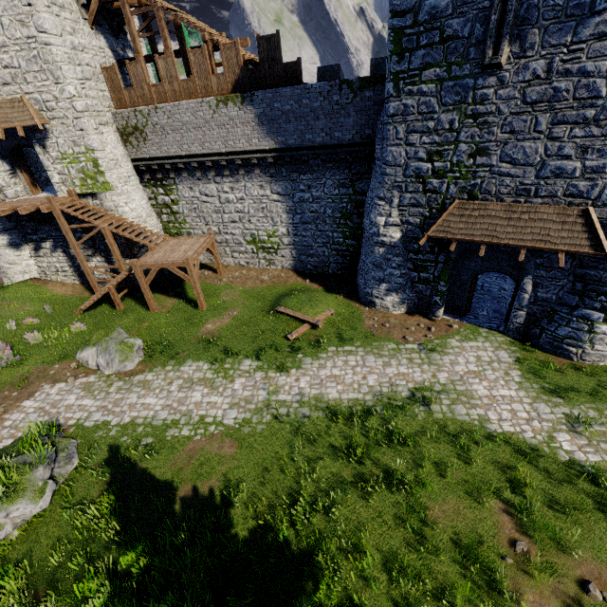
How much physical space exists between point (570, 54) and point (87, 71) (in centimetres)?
2148

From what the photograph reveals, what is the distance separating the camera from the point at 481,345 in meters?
13.4

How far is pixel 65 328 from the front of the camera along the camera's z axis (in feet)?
55.8

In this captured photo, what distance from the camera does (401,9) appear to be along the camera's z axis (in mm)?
10523

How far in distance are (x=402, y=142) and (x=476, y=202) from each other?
12.6 feet

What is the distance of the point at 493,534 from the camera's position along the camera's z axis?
7660 millimetres

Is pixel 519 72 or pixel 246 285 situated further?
pixel 246 285

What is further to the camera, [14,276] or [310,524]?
[14,276]

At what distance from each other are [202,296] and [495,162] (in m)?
14.9

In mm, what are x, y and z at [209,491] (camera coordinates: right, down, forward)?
(-2849, 5685, 9164)

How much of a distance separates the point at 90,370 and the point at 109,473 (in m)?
6.27

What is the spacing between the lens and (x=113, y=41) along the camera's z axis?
18.5m

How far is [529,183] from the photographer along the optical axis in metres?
11.0

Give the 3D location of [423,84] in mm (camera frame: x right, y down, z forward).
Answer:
(4432, -8075, 11211)

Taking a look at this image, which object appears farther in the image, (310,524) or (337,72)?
(337,72)

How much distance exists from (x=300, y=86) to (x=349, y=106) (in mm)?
2540

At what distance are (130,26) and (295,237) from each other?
14257 millimetres

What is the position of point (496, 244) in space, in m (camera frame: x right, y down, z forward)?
(7.40, -2.27, 11.64)

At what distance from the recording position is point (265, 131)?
15.9 m

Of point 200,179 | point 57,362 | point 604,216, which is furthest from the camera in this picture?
point 200,179

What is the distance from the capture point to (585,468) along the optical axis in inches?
342

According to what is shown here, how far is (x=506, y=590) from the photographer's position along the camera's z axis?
678cm

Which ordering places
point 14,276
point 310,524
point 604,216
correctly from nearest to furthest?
point 310,524 → point 604,216 → point 14,276
